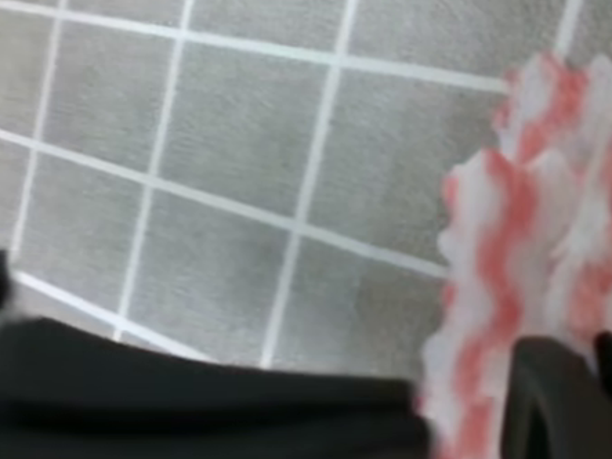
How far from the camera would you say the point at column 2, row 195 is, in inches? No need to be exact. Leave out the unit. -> 10
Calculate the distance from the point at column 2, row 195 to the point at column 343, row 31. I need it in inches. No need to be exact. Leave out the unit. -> 5
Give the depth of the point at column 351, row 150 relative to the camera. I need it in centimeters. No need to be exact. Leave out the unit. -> 19
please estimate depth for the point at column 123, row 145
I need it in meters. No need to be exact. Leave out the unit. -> 0.23
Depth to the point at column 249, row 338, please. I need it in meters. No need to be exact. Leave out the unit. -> 0.20
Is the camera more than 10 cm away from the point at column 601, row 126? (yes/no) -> Yes
